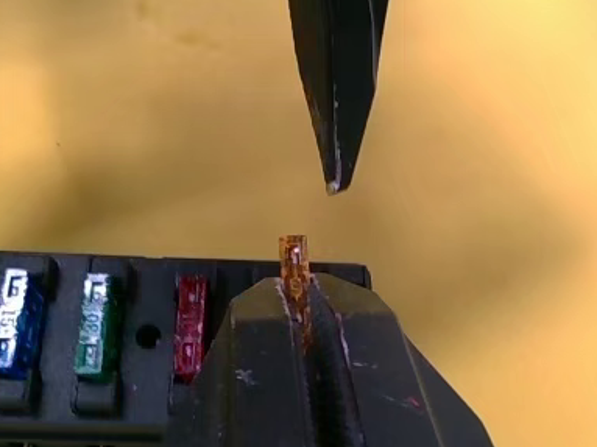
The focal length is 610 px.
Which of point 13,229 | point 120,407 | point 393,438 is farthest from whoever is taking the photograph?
point 13,229

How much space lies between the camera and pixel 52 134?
168 mm

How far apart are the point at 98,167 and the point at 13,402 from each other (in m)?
0.075

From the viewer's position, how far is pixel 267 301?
8.4 centimetres

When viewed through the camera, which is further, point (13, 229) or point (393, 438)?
point (13, 229)

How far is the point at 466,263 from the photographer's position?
0.166 m

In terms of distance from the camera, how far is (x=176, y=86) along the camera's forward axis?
0.182m

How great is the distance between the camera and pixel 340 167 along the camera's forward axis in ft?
0.436

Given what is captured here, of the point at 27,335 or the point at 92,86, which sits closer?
the point at 27,335

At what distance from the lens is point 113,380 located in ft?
0.368

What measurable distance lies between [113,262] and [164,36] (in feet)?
0.305

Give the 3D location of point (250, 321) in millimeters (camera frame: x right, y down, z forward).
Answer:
(-6, 12, 75)

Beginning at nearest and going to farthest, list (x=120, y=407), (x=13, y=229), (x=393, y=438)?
(x=393, y=438) → (x=120, y=407) → (x=13, y=229)

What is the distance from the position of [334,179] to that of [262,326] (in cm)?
6.6

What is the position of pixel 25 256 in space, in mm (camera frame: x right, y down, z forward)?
(-56, 7, 122)

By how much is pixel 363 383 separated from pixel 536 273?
4.56 inches

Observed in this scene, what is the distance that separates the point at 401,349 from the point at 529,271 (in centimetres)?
10.7

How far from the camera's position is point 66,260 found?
125 millimetres

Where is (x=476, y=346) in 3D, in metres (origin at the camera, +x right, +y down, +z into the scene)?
(0.044, 0.030, 0.156)

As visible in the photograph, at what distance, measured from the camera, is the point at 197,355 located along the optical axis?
116 millimetres

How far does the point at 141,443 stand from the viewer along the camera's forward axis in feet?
0.369

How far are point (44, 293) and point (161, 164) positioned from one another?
5.9cm

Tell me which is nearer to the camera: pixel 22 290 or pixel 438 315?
pixel 22 290
